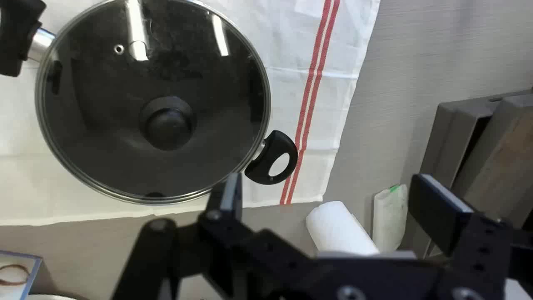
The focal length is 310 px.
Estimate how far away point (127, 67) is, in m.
0.30
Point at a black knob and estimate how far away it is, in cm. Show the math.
Location: (167, 117)
Endpoints: (140, 123), (194, 123)
Size in pixels = 194 − 140 = 54 px
Real size ≈ 5.6 cm
Distance = focal length × real size / size in pixels = 310 × 5.6 / 54 = 32.1 cm
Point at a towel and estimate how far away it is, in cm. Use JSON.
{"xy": [308, 34], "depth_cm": 46.2}
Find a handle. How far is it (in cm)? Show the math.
Location: (280, 145)
Endpoints: (260, 183), (290, 138)
Size in pixels = √((290 − 260)² + (183 − 138)²) = 54 px
Real size ≈ 7.1 cm
Distance = focal length × real size / size in pixels = 310 × 7.1 / 54 = 40.8 cm
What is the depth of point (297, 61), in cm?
47.6
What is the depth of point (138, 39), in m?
0.30
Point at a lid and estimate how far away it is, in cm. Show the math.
Location: (154, 96)
Endpoints: (37, 101), (269, 101)
Size in pixels = 269 − 37 = 232 px
Real size ≈ 24.0 cm
Distance = focal length × real size / size in pixels = 310 × 24.0 / 232 = 32.1 cm
